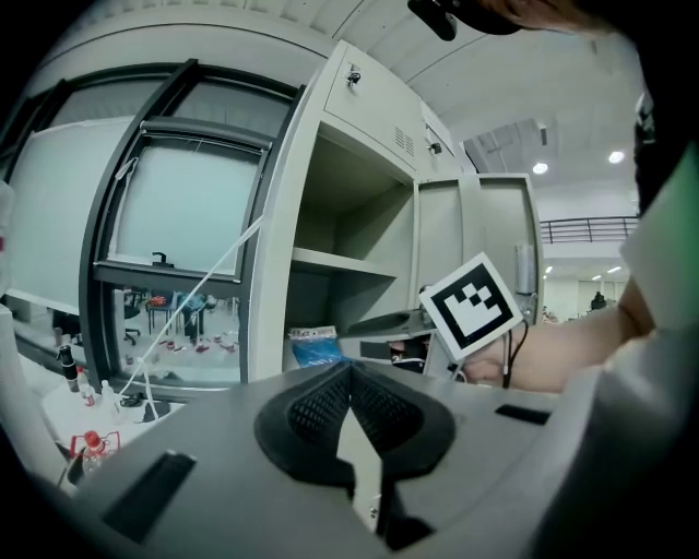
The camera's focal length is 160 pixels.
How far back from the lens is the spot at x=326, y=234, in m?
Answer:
The spot at x=326, y=234 sits about 0.660 metres away.
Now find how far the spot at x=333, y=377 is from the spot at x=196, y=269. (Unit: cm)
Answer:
Roughly 95.2 centimetres in a straight line.
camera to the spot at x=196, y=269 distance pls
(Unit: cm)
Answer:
The depth is 64.8 centimetres.
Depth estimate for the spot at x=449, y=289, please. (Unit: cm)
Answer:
Maybe 12.0 centimetres.
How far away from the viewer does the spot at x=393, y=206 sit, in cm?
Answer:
It's roughly 42.0 centimetres from the lens.
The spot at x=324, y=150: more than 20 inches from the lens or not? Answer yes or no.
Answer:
No
